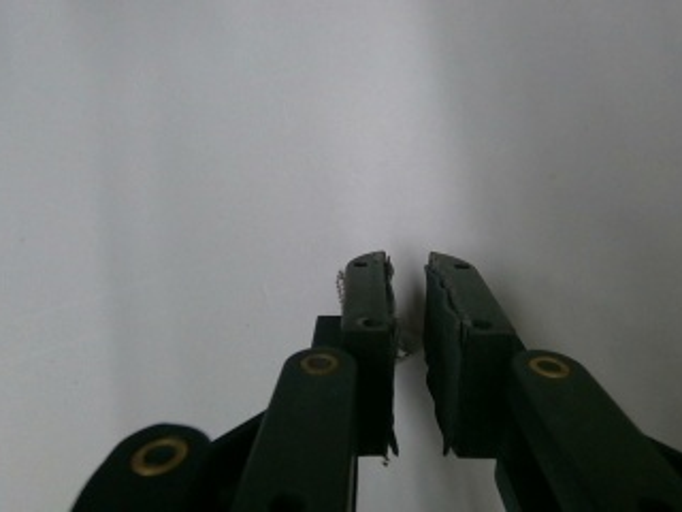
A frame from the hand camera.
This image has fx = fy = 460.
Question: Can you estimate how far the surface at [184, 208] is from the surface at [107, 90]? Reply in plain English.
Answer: Looks like 2.0 inches.

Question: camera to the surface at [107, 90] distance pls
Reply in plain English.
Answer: It's about 5.9 inches away.

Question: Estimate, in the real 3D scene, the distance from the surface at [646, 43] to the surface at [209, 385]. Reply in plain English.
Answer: It's about 5.8 inches.

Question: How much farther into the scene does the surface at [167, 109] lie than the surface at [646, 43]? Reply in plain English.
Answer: Just about 1.0 inches.

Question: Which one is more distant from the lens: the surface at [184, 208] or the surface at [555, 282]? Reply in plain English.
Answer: The surface at [184, 208] lies farther out.

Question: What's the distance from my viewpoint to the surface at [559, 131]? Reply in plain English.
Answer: Estimated at 4.7 inches.

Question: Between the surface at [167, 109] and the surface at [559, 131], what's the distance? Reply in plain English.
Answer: That's roughly 4.5 inches.

